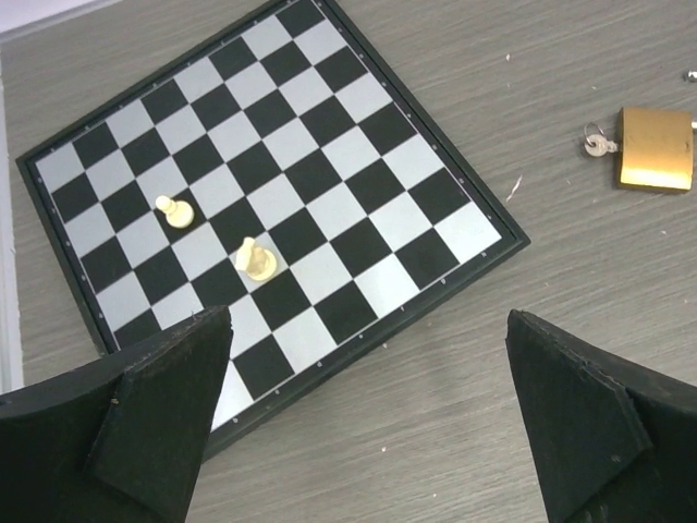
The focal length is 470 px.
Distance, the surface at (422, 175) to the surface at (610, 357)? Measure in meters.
~0.28 meters
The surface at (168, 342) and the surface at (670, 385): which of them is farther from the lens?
the surface at (168, 342)
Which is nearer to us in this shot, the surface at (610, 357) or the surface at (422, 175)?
the surface at (610, 357)
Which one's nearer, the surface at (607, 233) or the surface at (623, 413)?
the surface at (623, 413)
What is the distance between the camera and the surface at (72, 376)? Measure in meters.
~0.10 meters
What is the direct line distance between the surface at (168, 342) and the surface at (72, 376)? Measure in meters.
~0.02 meters
